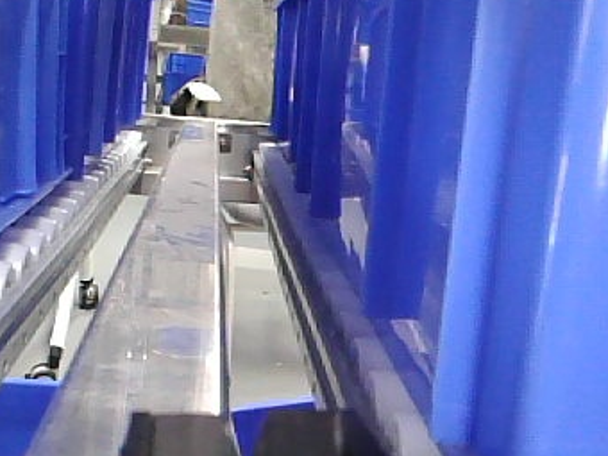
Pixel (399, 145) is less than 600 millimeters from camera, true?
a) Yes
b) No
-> a
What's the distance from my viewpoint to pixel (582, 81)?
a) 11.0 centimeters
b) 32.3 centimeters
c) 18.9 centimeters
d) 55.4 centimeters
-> c
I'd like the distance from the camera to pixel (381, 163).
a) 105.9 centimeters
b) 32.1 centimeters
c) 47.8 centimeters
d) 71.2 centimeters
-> b
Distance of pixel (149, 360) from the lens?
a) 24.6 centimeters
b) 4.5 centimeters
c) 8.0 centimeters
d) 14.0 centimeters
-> a
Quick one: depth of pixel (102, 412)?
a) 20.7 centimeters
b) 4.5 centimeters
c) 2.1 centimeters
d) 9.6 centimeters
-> a
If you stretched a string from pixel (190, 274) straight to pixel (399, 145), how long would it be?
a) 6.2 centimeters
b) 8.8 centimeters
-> b
